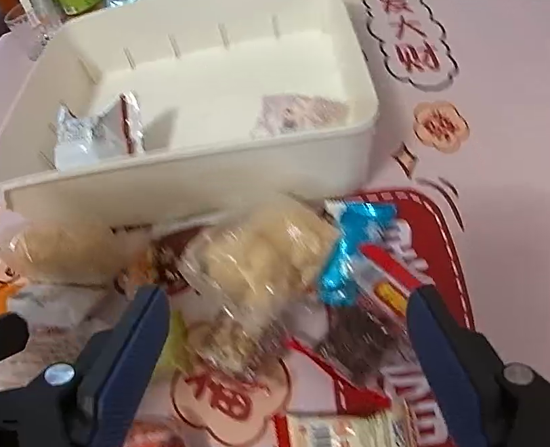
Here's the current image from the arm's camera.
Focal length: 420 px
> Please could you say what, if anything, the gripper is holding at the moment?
Nothing, as far as visible
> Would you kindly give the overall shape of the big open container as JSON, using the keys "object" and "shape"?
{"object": "open container", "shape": "rectangular with rounded corners"}
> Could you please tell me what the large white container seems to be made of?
Smooth, rigid plastic
> Estimate depth: the small pinkish packet at [300, 114]. Roughly is fine.
0.31 metres or so.
> As seen in the photo, which lies farther from the camera: the white bin at [29, 182] or the silver packet at [90, 135]?
The silver packet is farther.
> How far are the silver packet at [90, 135] and the small pinkish packet at [300, 114] from each other? Roughly is fine.
Approximately 0.17 metres.
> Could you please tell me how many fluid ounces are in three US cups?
Three US cups contain 24 US fluid ounces.
> Straight-line distance, the white bin at [29, 182] to the spot at pixel [491, 250]? Roughly is fine.
I get 0.34 metres.
